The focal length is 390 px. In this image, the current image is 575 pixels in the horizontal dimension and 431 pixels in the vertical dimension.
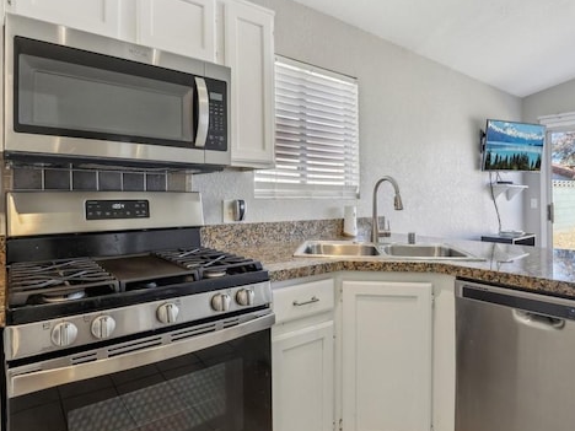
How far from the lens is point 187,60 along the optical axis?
1542mm

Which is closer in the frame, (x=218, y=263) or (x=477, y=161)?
(x=218, y=263)

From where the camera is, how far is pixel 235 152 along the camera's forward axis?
5.95ft

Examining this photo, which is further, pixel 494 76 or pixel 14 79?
pixel 494 76

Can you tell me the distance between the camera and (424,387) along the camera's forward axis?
170cm

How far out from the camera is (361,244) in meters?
2.22

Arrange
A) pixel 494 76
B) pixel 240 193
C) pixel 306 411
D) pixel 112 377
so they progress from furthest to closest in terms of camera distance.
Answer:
pixel 494 76, pixel 240 193, pixel 306 411, pixel 112 377

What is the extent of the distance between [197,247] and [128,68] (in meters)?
0.84

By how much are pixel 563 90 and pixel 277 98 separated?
3.93 metres

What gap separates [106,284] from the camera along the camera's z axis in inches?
43.1

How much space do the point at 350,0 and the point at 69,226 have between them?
2.10 meters

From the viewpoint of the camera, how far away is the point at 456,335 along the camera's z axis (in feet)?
5.32

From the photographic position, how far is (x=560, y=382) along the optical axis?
134cm

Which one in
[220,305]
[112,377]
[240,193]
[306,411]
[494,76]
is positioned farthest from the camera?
[494,76]

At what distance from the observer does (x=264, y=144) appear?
6.29 feet

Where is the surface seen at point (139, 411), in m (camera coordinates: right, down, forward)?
(-0.42, 0.56, 1.14)

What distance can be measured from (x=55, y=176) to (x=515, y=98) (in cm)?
495

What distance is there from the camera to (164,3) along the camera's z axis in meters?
1.55

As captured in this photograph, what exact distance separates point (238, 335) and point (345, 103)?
6.35ft

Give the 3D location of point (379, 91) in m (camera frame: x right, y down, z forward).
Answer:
(0.71, -0.96, 2.97)

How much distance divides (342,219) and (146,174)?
1.38 m

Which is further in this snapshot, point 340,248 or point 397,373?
point 340,248

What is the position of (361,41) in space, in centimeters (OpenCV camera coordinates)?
(55, -129, 283)
